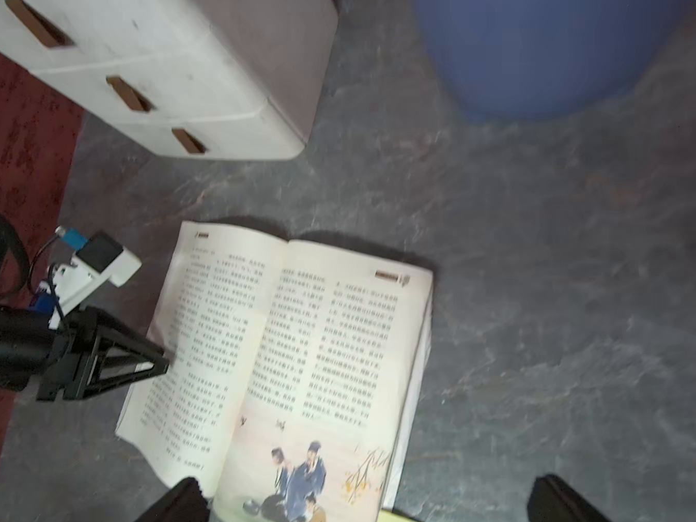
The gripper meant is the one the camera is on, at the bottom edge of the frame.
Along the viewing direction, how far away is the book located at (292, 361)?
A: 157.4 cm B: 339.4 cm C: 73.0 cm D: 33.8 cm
D
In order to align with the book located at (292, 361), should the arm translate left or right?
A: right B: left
B
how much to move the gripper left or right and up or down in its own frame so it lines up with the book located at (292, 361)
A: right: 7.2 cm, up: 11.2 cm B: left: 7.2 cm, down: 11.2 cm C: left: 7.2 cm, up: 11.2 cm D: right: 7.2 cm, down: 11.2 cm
B
